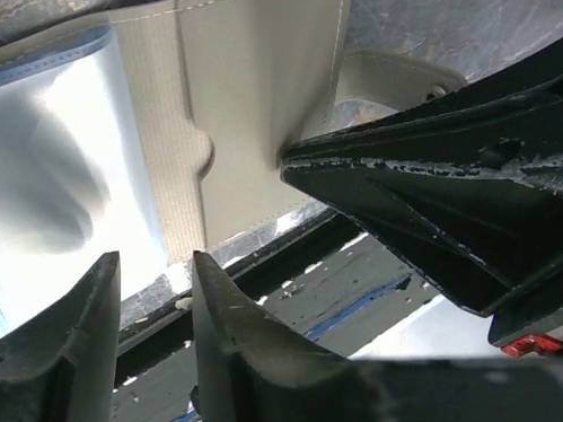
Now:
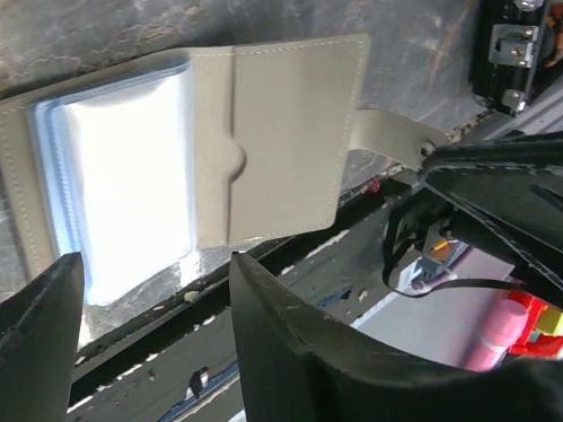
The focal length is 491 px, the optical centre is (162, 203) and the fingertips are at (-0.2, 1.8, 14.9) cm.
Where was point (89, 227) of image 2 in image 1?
out of view
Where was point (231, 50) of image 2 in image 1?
[173, 4]
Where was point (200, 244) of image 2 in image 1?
[173, 257]
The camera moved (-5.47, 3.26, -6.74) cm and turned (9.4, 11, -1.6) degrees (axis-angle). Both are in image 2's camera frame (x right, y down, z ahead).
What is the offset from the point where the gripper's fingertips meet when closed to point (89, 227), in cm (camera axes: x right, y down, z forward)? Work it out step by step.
In image 1: out of view, so can't triangulate
Depth by eye ≈ 19.2 cm
Right of the camera = (x - centre x) · depth / focal length = (89 - 162) · 19.2 / 491 = -2.9 cm
Down from the camera = (y - centre y) · depth / focal length = (227 - 203) · 19.2 / 491 = 0.9 cm
Offset = (right, down, depth) - fingertips = (-2.9, 0.9, 19.2) - (-0.2, 1.8, 14.9) = (-2.7, -0.9, 4.3) cm
If I closed now, would that point be between the fingertips? no
